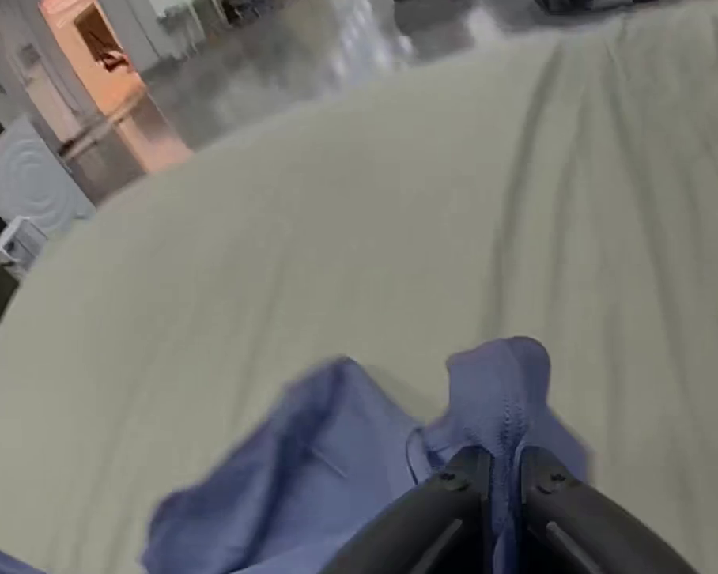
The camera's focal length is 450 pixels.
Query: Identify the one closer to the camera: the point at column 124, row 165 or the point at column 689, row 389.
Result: The point at column 689, row 389
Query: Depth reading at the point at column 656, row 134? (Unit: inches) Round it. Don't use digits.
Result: Fifteen inches
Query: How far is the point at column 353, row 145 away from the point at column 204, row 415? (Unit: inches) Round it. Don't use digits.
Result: Sixteen inches
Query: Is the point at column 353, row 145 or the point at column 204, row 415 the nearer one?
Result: The point at column 204, row 415
